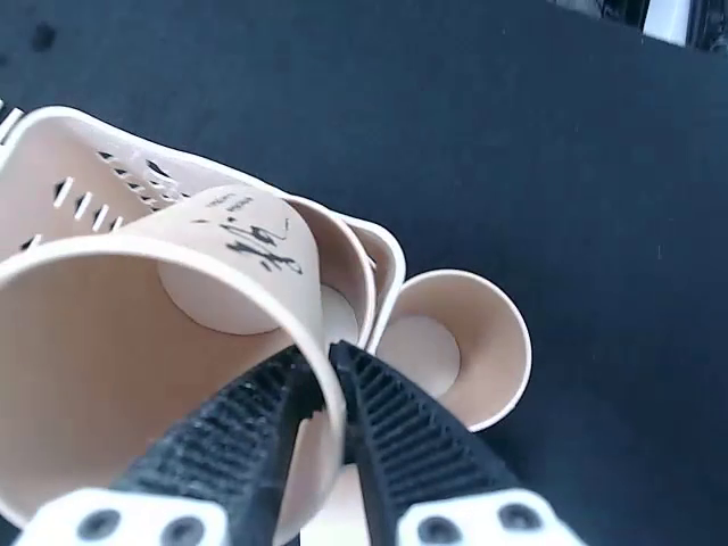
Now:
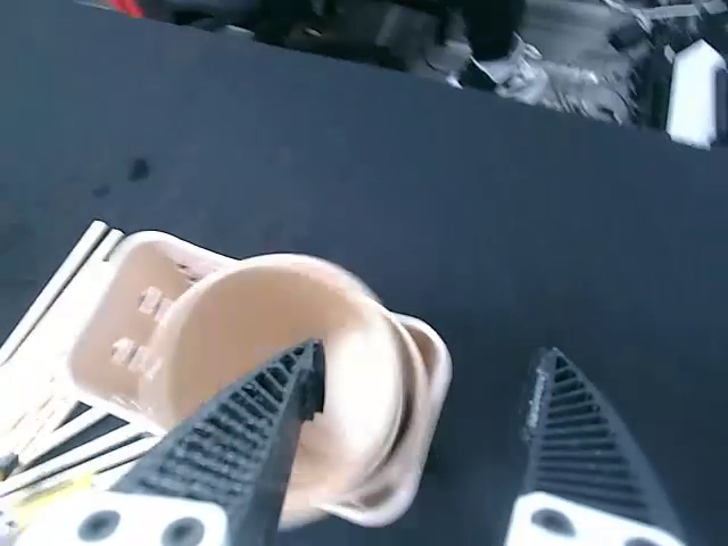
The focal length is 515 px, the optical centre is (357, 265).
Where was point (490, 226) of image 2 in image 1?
[435, 116]
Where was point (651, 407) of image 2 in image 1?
[582, 308]
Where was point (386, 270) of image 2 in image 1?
[319, 161]
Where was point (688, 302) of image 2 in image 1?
[631, 203]
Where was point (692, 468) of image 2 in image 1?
[615, 367]
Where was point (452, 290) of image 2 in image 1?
[390, 186]
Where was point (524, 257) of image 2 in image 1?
[469, 152]
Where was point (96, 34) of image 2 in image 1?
out of view
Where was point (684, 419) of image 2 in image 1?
[613, 320]
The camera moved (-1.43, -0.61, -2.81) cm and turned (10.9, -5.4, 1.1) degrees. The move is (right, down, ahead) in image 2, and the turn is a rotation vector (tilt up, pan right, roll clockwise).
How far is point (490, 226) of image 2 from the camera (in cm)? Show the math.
Match in image 1: (435, 116)
Lens distortion: small
Corrected for the turn = (435, 116) rotated by (-10.9, 5.4, -1.1) degrees = (480, 214)
Disparity in y = 214 - 226 = -12 px
Pixels from centre = 214 - 265 = -51 px
Depth = (focal length * move down - pixels from centre * move ahead) / disparity = (515 * (-0.61) - (-51) * (-2.81)) / (-12) = (-314.15 - 143.31) / (-12) = -457.46 / (-12) = 38.1 cm
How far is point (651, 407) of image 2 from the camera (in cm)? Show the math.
Match in image 1: (582, 308)
Lens distortion: small
Corrected for the turn = (582, 308) rotated by (-10.9, 5.4, -1.1) degrees = (654, 409)
Disparity in x = 654 - 651 = 3 px, too small to triangulate
Depth: about 33.6 cm
